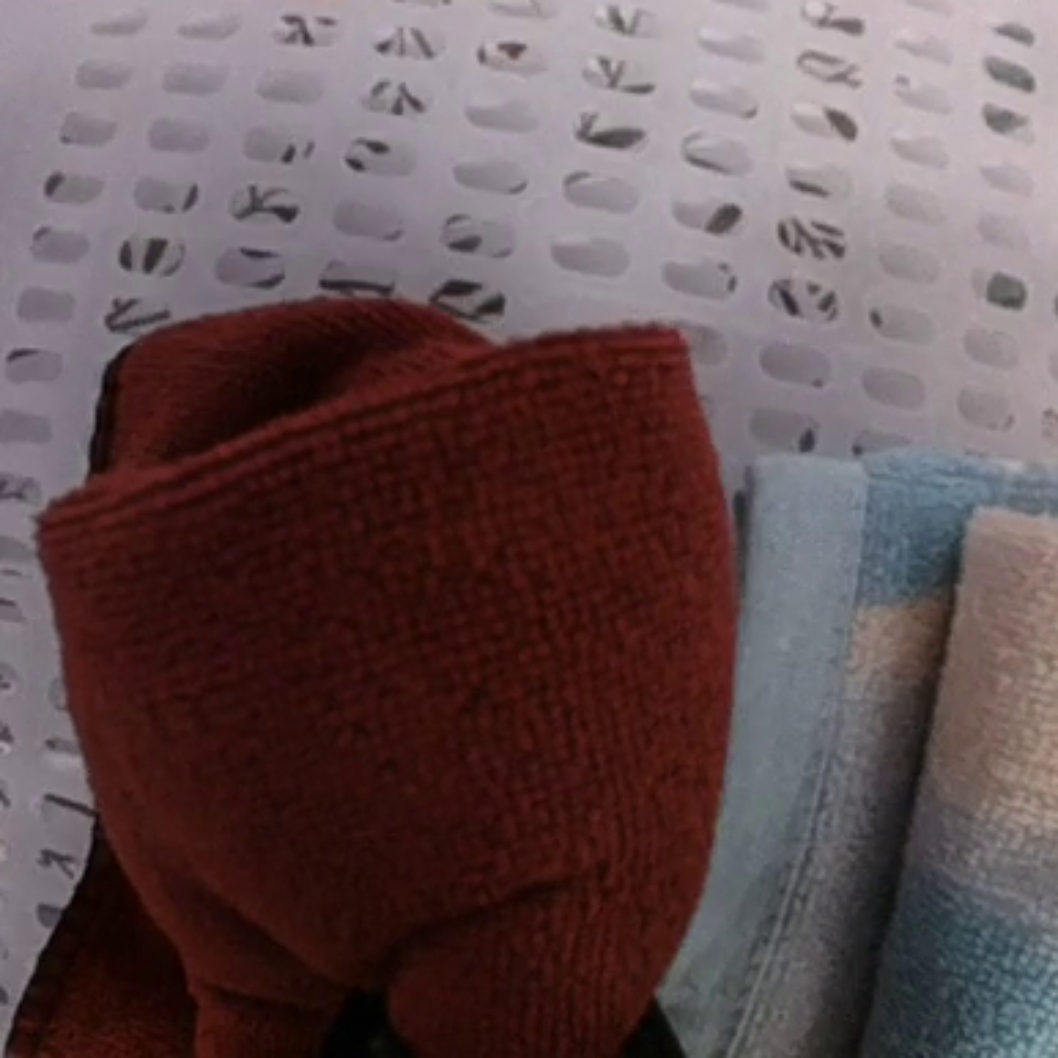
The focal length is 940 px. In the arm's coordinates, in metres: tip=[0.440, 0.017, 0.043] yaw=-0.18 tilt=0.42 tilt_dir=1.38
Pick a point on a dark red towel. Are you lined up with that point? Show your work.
Dark red towel: at (390, 574)
Where the gripper would land: (500, 858)
Gap right in the picture ≈ -0.008 m
Gap up in the picture ≈ 0.048 m
Picture right, in the arm's axes = (cos(yaw), sin(yaw)) = (cos(-0.18), sin(-0.18)) = (0.984, -0.179)
Picture up, in the arm's axes = (-sin(yaw), cos(yaw)) = (0.179, 0.984)
Move = gap right × picture right + gap up × picture up = -0.008 × (0.984, -0.179) + 0.048 × (0.179, 0.984) = (0.001, 0.049) m
Target = tip + move = (0.440, 0.017) + (0.001, 0.049) = (0.441, 0.066) m
Length of the move = √(0.001² + 0.049²) = 0.049 m
Lined up (within 0.02 m)? 0.049 ≥ 0.02, so no
